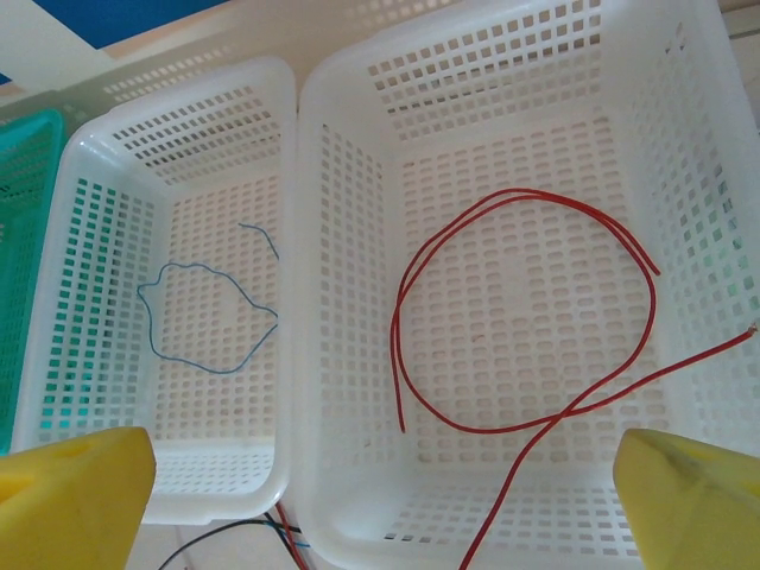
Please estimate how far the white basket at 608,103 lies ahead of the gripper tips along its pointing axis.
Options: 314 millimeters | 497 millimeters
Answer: 314 millimeters
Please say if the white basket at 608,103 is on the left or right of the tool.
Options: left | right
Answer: right
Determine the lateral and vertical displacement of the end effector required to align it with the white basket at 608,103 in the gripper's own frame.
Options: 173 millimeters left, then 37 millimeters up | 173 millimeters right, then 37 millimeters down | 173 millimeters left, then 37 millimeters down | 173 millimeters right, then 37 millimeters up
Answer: 173 millimeters right, then 37 millimeters up
